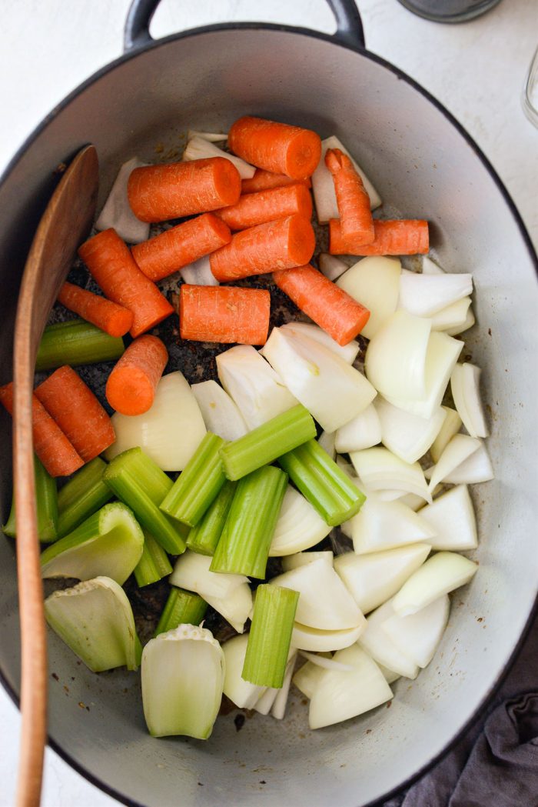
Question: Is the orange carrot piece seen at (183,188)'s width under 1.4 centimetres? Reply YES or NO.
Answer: NO

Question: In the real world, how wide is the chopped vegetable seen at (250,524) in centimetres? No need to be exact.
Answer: It's about 2 centimetres across.

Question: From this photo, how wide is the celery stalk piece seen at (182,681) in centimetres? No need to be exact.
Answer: Around 4 centimetres across.

